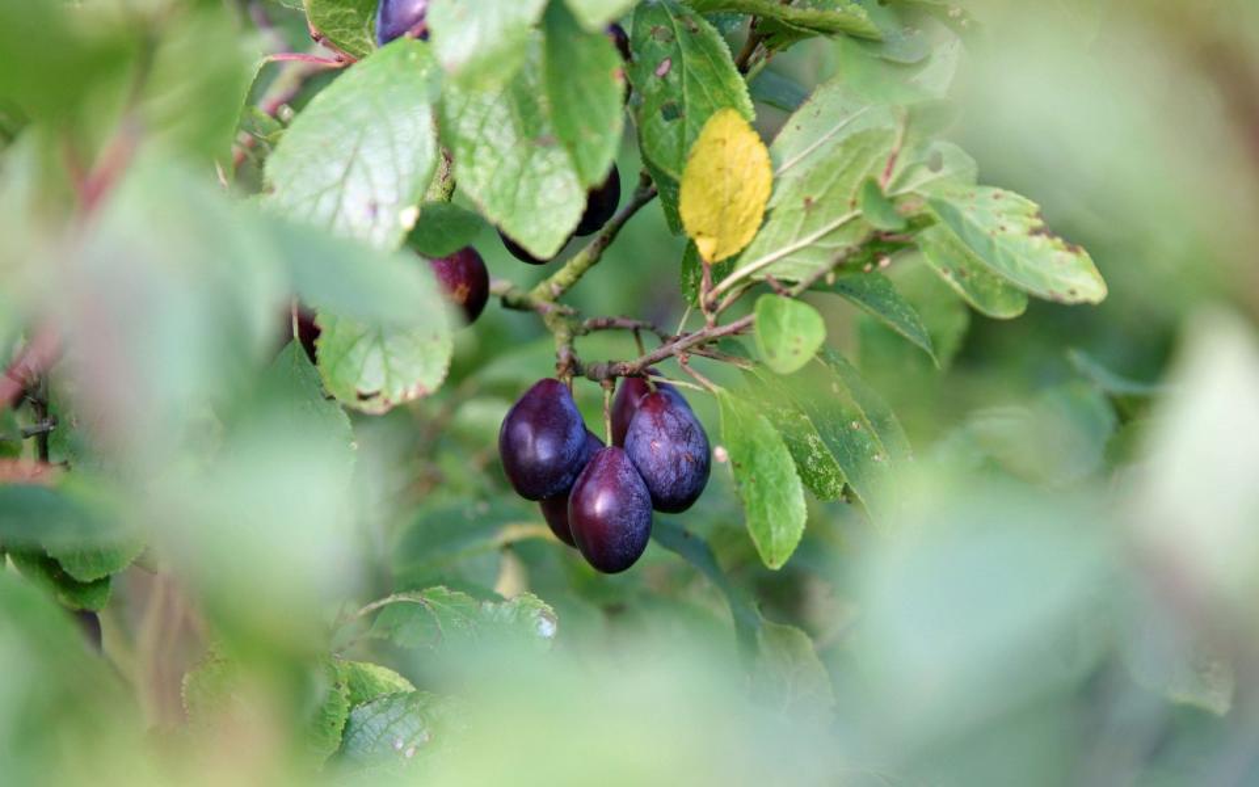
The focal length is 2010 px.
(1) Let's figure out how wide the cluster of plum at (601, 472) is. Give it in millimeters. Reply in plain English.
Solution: Side to side, the width of the cluster of plum at (601, 472) is about 52 mm.
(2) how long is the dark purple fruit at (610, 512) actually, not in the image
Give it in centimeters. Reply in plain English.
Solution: Measured along its longest side, the dark purple fruit at (610, 512) is about 3.3 cm.
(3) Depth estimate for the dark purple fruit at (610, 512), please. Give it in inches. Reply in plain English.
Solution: The dark purple fruit at (610, 512) has a depth from the camera of 20.9 in.
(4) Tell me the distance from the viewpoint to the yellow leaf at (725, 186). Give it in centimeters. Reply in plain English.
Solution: The camera is separated from the yellow leaf at (725, 186) by 49.8 cm.
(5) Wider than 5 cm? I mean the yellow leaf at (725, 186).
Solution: no
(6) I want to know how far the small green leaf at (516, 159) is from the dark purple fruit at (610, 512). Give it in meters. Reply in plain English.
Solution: The 3D distance between the small green leaf at (516, 159) and the dark purple fruit at (610, 512) comes to 0.105 m.
